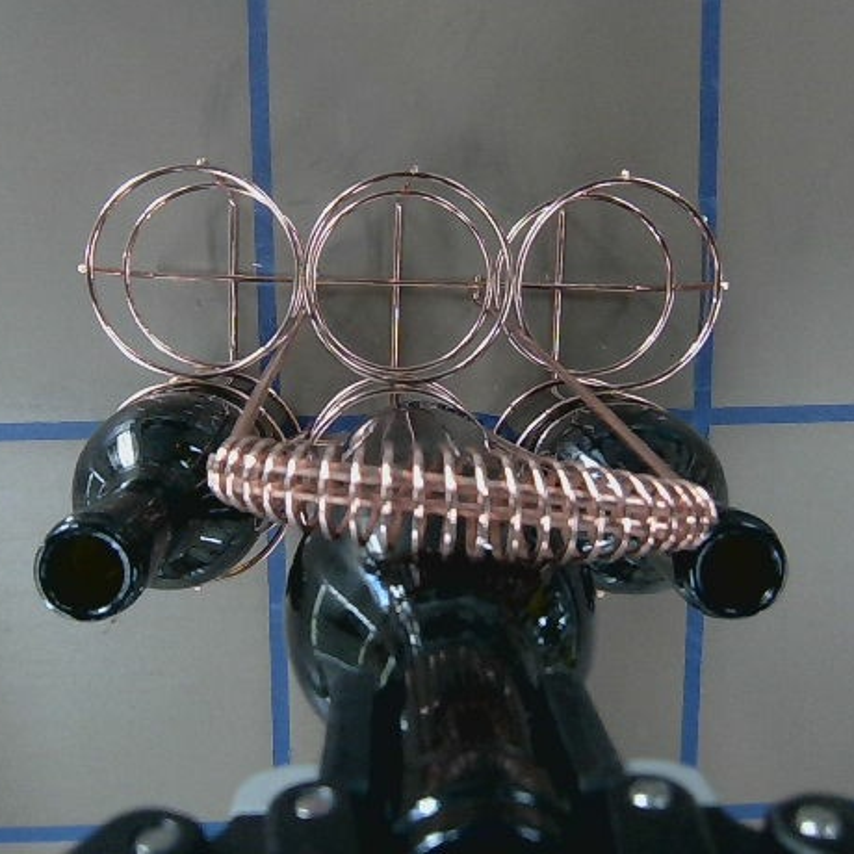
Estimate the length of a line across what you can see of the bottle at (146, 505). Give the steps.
True size ≈ 6.7 cm
Opposite edges: (113, 414), (176, 587)
Size in the image = √((176 - 113)² + (587 - 414)²) = 184 px
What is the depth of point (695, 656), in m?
0.495
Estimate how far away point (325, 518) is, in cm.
14.7
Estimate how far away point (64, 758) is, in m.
0.494
